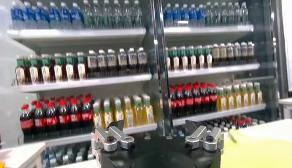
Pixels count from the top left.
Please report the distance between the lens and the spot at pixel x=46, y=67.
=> 28.2 inches
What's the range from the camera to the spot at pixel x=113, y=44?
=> 39.4 inches
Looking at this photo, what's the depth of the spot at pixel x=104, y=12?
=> 33.9 inches
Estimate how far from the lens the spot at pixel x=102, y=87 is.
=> 38.8 inches
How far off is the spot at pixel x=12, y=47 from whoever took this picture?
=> 35.2 inches
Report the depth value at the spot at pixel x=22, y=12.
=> 30.3 inches
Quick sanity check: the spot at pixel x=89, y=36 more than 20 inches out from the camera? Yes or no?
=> yes
